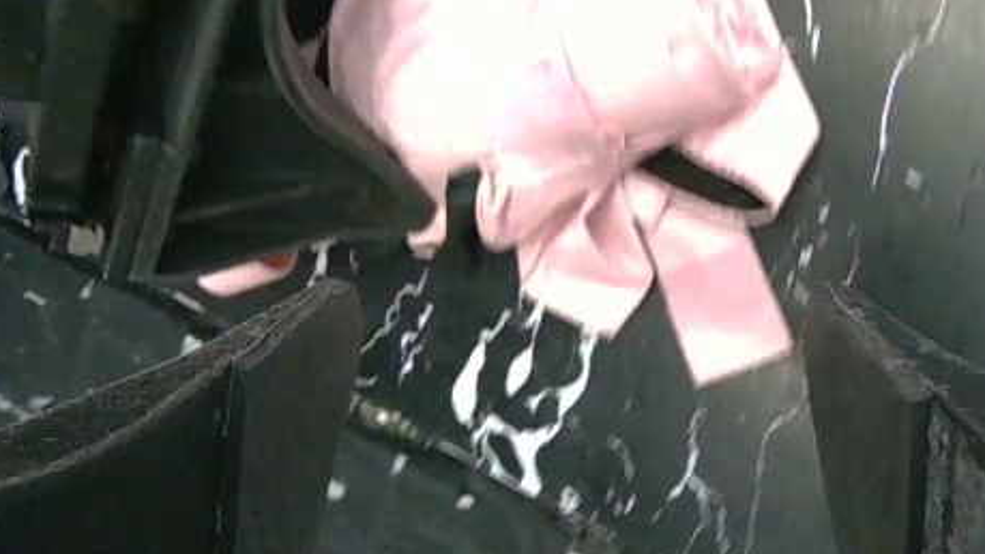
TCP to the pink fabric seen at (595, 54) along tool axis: 3.7 inches
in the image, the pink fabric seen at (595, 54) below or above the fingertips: above
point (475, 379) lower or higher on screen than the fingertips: lower
